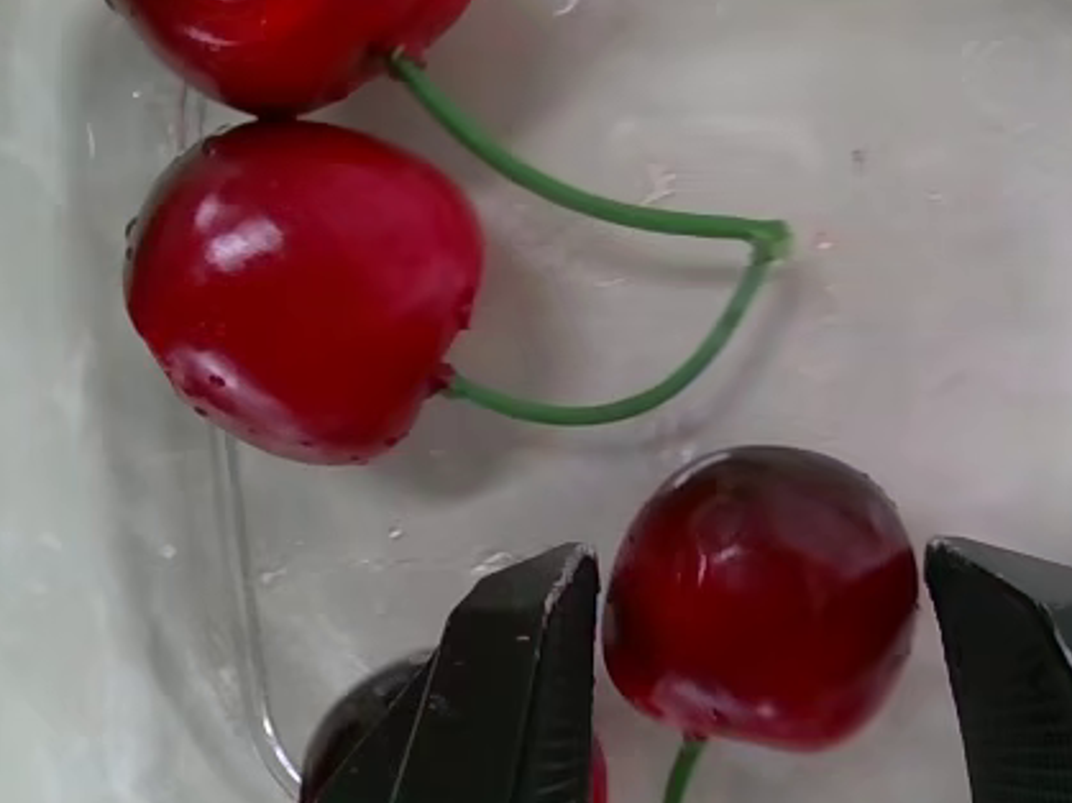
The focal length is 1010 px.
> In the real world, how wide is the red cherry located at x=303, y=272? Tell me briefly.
About 1.2 inches.
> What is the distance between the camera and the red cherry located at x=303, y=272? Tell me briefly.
Looks like 3.6 inches.
